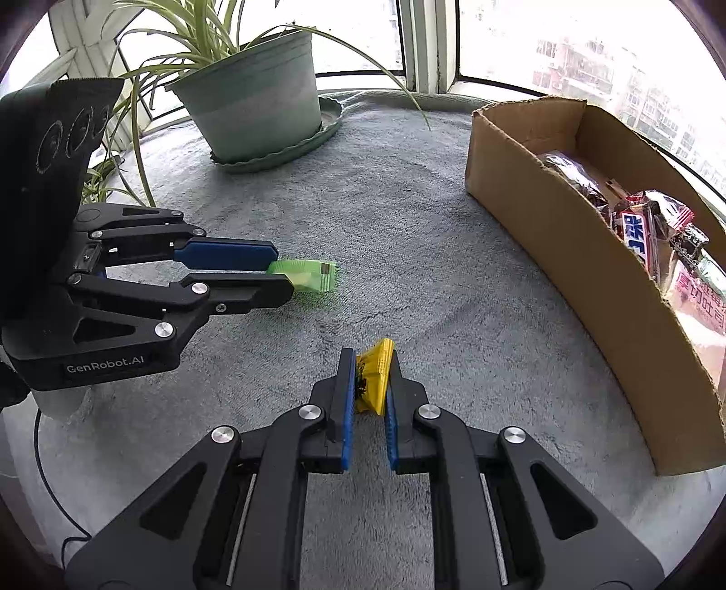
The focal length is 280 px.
What does the green packet at (x=308, y=275) measure lengthwise? Answer in cm.
Answer:
About 4cm.
What distance is the potted plant at (x=250, y=97) from the camera at? Answer in cm.
Answer:
About 17cm.
What distance separates the green packet at (x=308, y=275) from the camera? Answer in cm.
Answer:
About 15cm.
